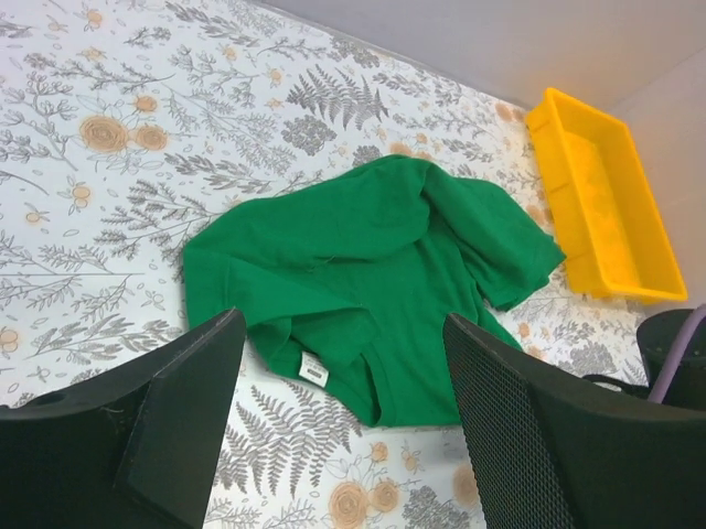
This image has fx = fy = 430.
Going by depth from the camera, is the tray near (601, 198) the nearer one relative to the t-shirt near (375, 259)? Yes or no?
No
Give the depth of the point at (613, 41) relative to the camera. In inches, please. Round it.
It's 28 inches away.
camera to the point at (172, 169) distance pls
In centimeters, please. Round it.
Roughly 42 centimeters from the viewpoint.
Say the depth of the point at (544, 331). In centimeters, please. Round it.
61 centimeters, roughly.
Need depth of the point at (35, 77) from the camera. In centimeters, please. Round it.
The camera is 38 centimeters from the point at (35, 77).
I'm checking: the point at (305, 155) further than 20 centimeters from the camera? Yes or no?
Yes
